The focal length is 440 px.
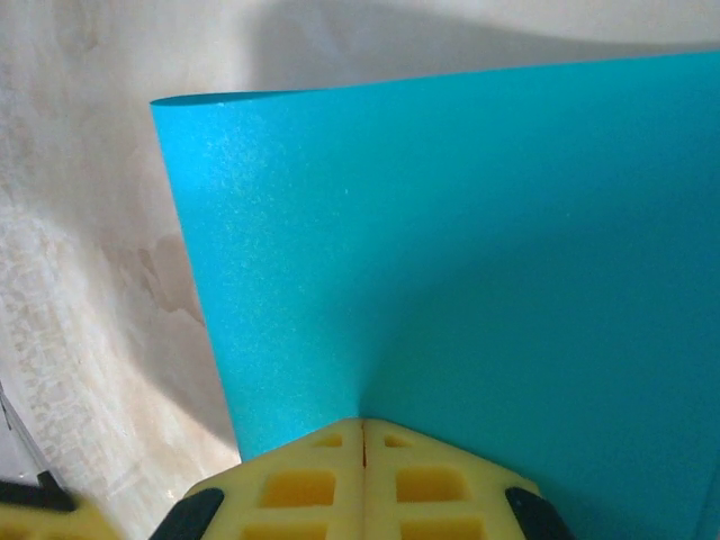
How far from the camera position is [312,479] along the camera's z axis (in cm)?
7.1

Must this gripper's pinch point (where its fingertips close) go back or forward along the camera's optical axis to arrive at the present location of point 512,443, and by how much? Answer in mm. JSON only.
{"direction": "back", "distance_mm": 22}

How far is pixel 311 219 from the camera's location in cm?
8.1

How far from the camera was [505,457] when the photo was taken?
0.073 m

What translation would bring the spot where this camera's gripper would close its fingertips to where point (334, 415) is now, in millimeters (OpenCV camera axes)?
(-6, -5, 2)

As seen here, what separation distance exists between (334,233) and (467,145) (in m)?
0.029

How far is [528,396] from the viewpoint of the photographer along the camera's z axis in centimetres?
6.7

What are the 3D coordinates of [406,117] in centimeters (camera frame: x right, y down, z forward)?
(0.7, -2.3, 6.4)

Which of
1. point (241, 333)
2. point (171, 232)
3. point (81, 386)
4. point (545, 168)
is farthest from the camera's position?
point (81, 386)

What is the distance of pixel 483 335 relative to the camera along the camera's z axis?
0.226 feet

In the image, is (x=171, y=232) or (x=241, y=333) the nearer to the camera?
(x=241, y=333)

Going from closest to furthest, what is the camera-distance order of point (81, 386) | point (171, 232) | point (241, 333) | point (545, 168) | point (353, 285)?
point (545, 168) → point (353, 285) → point (241, 333) → point (171, 232) → point (81, 386)

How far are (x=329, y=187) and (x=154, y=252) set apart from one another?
0.302 ft

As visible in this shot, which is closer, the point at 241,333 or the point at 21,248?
the point at 241,333

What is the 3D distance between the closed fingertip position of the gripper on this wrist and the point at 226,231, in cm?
5.4

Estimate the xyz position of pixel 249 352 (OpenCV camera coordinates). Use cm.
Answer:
(-2.7, 1.9, 10.6)

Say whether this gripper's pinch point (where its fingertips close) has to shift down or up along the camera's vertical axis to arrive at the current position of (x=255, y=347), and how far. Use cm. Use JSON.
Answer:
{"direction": "up", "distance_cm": 1.8}

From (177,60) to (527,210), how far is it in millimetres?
94

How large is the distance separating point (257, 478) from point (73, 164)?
6.50 inches

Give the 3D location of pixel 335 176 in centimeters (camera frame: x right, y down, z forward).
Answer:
(-0.4, -1.7, 7.5)

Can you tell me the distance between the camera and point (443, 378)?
76 millimetres

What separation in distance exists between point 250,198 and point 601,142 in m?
0.062

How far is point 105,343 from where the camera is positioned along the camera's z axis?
0.208 metres

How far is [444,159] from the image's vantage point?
62 mm

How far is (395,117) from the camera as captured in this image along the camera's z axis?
0.214 ft

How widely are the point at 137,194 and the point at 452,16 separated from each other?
0.118 metres

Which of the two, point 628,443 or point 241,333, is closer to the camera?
point 628,443
